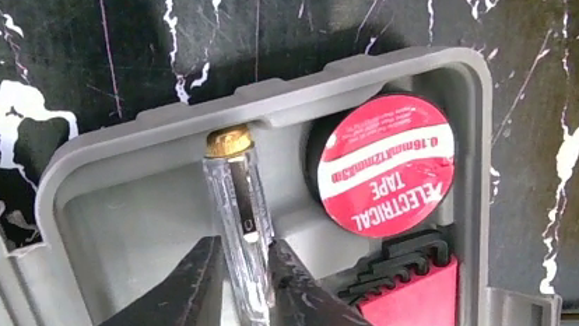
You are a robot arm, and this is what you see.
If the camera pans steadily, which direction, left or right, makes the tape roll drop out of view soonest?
left
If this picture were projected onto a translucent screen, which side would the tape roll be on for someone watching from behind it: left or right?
left
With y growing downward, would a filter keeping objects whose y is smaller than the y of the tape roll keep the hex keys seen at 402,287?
no
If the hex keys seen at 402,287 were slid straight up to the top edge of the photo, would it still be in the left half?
no
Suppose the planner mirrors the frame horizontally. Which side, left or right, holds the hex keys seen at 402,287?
left
